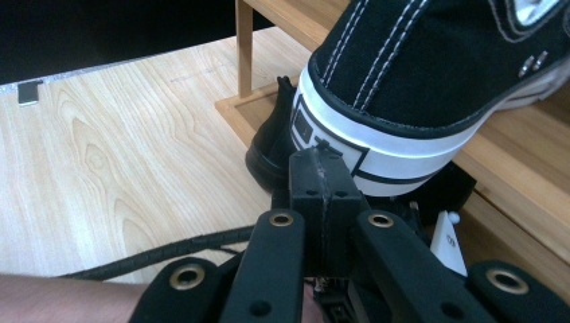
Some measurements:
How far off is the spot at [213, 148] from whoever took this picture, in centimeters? 37.8 centimeters
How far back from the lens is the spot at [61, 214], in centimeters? 30.0 centimeters
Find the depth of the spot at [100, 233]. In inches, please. 11.5 inches
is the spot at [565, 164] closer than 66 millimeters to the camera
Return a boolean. false
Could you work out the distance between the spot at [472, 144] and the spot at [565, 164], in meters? 0.052 meters
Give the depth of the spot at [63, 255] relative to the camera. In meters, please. 0.275 meters
